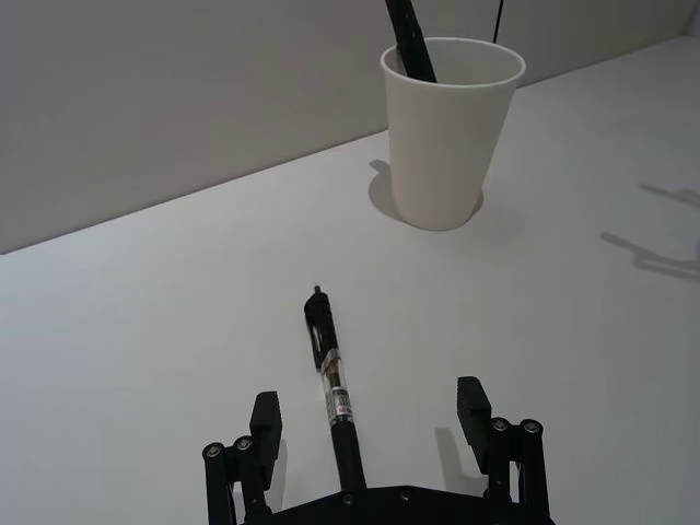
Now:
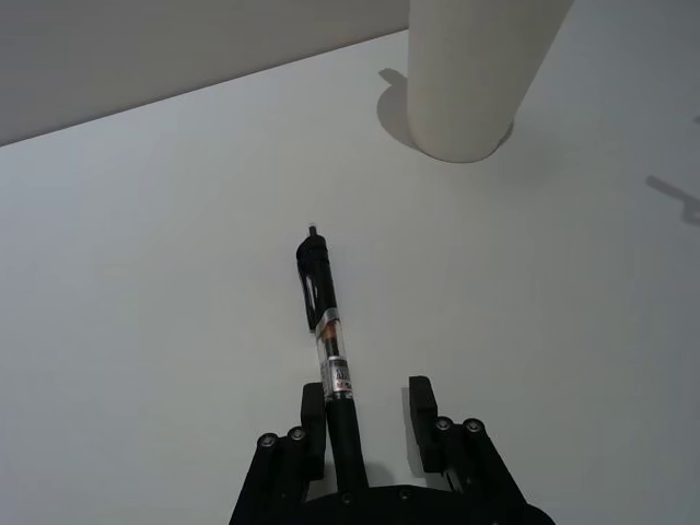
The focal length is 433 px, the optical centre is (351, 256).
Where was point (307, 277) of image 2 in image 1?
[314, 326]
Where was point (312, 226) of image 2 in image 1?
[316, 286]
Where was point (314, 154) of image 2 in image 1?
[317, 231]
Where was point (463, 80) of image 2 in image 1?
[433, 164]
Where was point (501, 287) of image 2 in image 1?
[483, 328]
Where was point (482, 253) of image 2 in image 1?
[465, 301]
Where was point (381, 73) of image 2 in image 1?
[371, 164]
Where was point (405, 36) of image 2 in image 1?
[386, 135]
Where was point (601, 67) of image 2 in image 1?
[552, 148]
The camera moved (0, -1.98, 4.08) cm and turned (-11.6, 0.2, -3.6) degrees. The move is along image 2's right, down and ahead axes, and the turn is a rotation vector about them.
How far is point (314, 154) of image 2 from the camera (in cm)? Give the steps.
Match in image 1: (317, 231)
Lens distortion: small
Without the rotation = (317, 231) rotated by (11.6, -0.2, 3.6) degrees = (319, 139)
Shift in y = 139 - 154 = -15 px
Pixels from centre = 139 - 256 = -117 px
Depth = (focal length * move down - pixels from centre * move ahead) / shift = (433 * (-1.98) - (-117) * 4.08) / (-15) = (-857.34 - (-477.36)) / (-15) = -379.98 / (-15) = 25.3 cm
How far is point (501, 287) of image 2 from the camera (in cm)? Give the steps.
Match in image 1: (483, 328)
Lens distortion: small
Without the rotation = (483, 328) rotated by (11.6, -0.2, 3.6) degrees = (477, 248)
Shift in y = 248 - 287 = -39 px
Pixels from centre = 248 - 256 = -8 px
Depth = (focal length * move down - pixels from centre * move ahead) / shift = (433 * (-1.98) - (-8) * 4.08) / (-39) = (-857.34 - (-32.64)) / (-39) = -824.7 / (-39) = 21.1 cm
